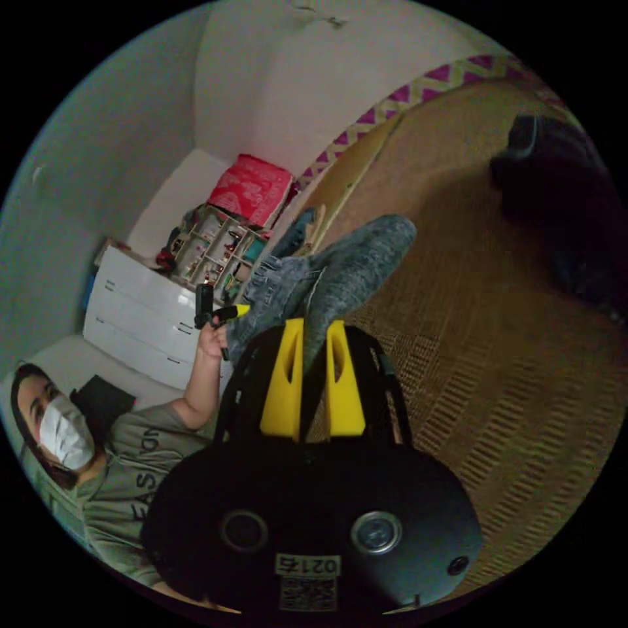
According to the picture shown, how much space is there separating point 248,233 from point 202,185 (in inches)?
51.74

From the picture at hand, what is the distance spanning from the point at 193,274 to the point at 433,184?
326.8 cm

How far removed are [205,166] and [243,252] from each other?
1.881 m

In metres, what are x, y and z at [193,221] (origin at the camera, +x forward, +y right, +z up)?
(2.338, -1.955, 1.544)

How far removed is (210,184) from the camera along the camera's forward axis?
8.056 ft

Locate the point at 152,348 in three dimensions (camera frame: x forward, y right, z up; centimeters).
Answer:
(206.7, -240.1, -43.9)

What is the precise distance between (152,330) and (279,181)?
2.920 meters

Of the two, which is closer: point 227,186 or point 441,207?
point 441,207

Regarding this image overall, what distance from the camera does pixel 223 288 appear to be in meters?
2.916

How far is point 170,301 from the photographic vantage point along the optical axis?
2.096m

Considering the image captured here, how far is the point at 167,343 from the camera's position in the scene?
2.159 metres

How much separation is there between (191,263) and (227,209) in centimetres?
109.9

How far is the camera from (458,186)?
0.845 ft

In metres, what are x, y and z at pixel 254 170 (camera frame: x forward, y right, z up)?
(2.249, -0.961, 2.301)

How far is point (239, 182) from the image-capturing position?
226.0 cm

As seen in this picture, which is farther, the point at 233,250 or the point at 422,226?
the point at 233,250

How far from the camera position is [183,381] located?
2317 millimetres

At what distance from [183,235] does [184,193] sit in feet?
2.838

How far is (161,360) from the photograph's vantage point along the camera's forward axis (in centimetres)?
214.3

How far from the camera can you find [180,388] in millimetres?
2299
